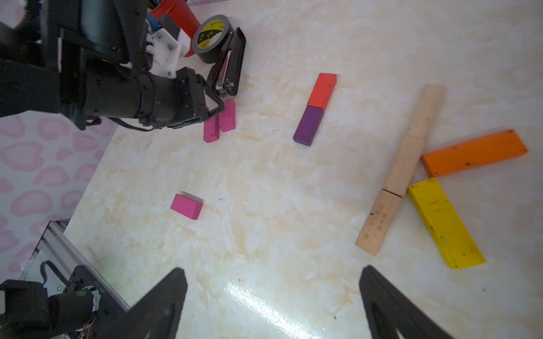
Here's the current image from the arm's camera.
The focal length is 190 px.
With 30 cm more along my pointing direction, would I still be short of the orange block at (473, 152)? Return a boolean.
false
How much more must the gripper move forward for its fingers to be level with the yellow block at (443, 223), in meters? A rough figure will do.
0.10 m
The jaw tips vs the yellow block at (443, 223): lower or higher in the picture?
lower
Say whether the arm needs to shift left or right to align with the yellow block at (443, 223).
right
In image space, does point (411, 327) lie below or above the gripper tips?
below
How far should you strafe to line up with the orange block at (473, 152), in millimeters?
right 236 mm
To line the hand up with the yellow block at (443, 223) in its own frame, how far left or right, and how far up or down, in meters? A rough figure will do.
right 0.19 m / down 0.06 m
